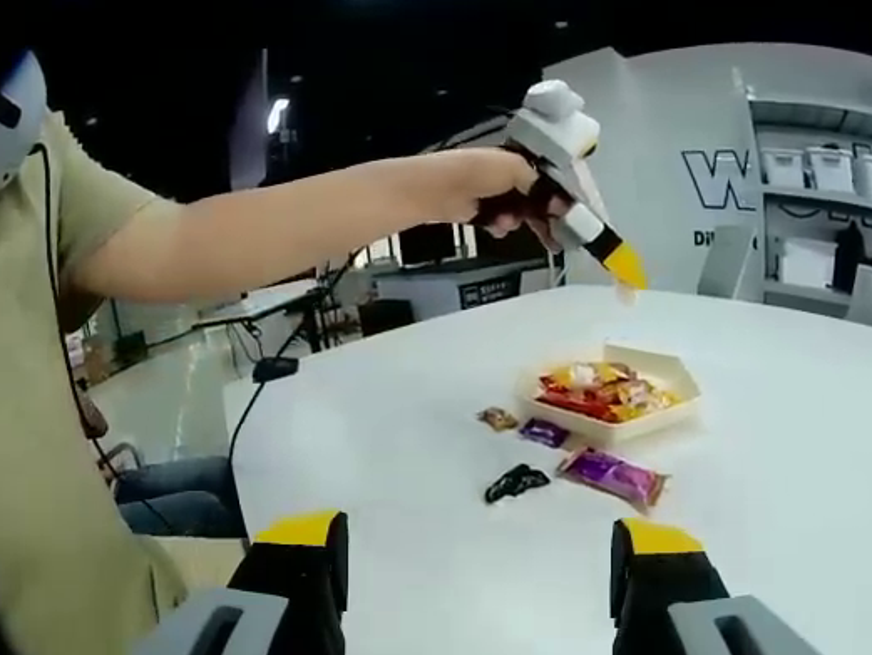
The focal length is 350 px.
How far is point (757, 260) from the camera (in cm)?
168.8
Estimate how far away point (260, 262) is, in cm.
22.6
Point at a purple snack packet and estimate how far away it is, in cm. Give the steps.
Location: (538, 431)
Edge pixels: (525, 426), (564, 440)
Apparent size = √((564 − 525)² + (440 − 426)²) = 41 px
True size ≈ 4.0 cm
Depth = focal length × true size / apparent size = 350 × 4.0 / 41 = 34.1 cm
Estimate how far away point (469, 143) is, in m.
3.516
